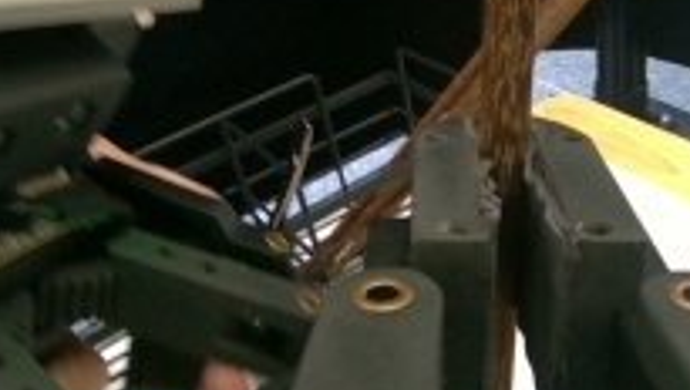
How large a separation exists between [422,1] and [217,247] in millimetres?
1223

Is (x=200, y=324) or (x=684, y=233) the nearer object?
(x=200, y=324)

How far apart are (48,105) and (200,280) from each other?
0.153 ft

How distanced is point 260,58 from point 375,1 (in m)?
0.229

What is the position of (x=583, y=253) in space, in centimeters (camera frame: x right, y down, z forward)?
(2.4, 0.6, 7.2)

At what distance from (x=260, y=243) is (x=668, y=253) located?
0.319 meters

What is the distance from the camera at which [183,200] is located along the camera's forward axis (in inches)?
7.12

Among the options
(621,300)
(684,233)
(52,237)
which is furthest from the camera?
(684,233)

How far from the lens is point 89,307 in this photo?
16.3 centimetres

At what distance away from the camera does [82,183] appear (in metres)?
0.177

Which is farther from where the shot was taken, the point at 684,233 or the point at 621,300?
the point at 684,233

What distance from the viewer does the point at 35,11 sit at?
143mm

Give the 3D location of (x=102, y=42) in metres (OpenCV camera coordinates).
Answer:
(-0.054, -0.035, 0.171)

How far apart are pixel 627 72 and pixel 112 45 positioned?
4.916 feet

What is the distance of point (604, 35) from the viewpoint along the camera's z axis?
4.846 ft

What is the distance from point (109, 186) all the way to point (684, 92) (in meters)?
1.811

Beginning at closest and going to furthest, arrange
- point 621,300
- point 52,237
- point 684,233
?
point 621,300 → point 52,237 → point 684,233

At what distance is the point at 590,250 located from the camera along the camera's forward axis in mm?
72

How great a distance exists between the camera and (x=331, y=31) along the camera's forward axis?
127.4 cm

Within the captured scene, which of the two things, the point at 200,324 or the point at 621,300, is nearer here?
the point at 621,300

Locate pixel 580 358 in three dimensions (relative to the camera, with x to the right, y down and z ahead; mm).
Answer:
(25, 17, 77)

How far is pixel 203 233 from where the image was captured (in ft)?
0.587

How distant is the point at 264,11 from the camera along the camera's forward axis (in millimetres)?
1198
